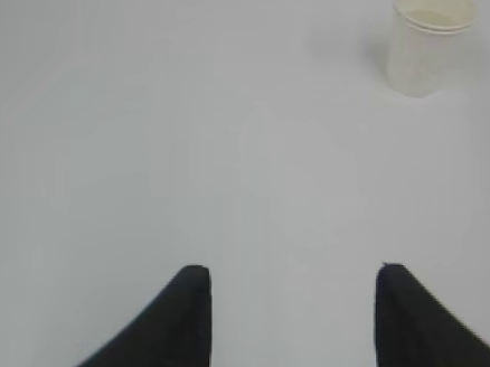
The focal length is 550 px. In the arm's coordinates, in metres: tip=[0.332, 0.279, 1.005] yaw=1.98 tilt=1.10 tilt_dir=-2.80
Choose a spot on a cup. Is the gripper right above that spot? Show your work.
Cup: at (430, 38)
Where the gripper would land: below the image
Offset right in the image ≈ 0.142 m
Offset up in the image ≈ 0.341 m
Image right, in the arm's axes = (cos(yaw), sin(yaw)) = (cos(1.98), sin(1.98)) = (-0.398, 0.917)
Image up, in the arm's axes = (-sin(yaw), cos(yaw)) = (-0.917, -0.398)
Move = offset right × image right + offset up × image up = 0.142 × (-0.398, 0.917) + 0.341 × (-0.917, -0.398) = (-0.369, -0.006) m
Goal = tip + move = (0.332, 0.279) + (-0.369, -0.006) = (-0.037, 0.273) m
Length of the move = √((-0.369)² + (-0.006)²) = 0.369 m
Lined up (within 0.02 m)? 0.369 ≥ 0.02, so no
